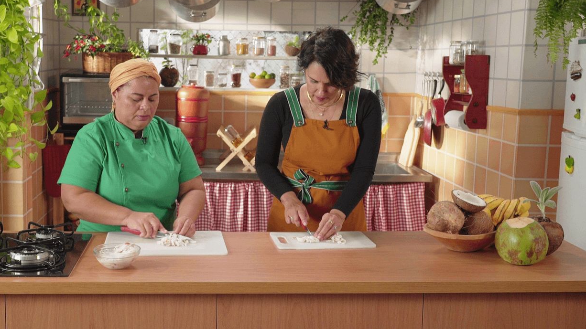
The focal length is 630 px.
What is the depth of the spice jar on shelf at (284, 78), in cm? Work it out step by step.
Endpoints: (285, 65), (284, 88)
True span ≈ 17.0 cm
Span in pixels = √((285 − 284)² + (88 − 65)²) = 23 px
Depth = focal length × true span / span in pixels = 630 × 17.0 / 23 = 465.7 cm
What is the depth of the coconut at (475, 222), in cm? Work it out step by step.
Endpoints: (462, 225), (494, 225)
True span ≈ 10.0 cm
Span in pixels = 494 − 462 = 32 px
Depth = focal length × true span / span in pixels = 630 × 10.0 / 32 = 196.9 cm
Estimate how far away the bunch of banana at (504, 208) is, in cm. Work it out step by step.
Endpoints: (483, 210), (529, 213)
True span ≈ 15.1 cm
Span in pixels = √((529 − 483)² + (213 − 210)²) = 46 px
Depth = focal length × true span / span in pixels = 630 × 15.1 / 46 = 206.8 cm
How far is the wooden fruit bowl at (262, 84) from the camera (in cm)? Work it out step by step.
Endpoints: (249, 82), (275, 82)
True span ≈ 18.4 cm
Span in pixels = 275 − 249 = 26 px
Depth = focal length × true span / span in pixels = 630 × 18.4 / 26 = 445.8 cm
